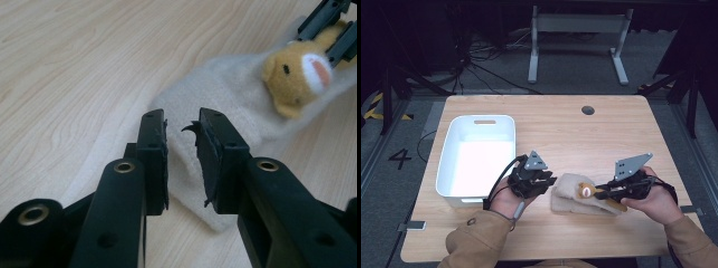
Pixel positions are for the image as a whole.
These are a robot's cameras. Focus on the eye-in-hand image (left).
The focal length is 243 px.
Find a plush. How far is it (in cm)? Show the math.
Location: (295, 69)
Endpoints: (288, 44), (328, 85)
Size in the image = √((328 - 288)² + (85 - 44)²) = 57 px
Physical size ≈ 3.3 cm
Depth = focal length · physical size / size in the image = 243 · 3.3 / 57 = 14.1 cm
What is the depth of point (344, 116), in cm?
25.2
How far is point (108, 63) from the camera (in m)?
0.265
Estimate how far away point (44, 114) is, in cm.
22.6
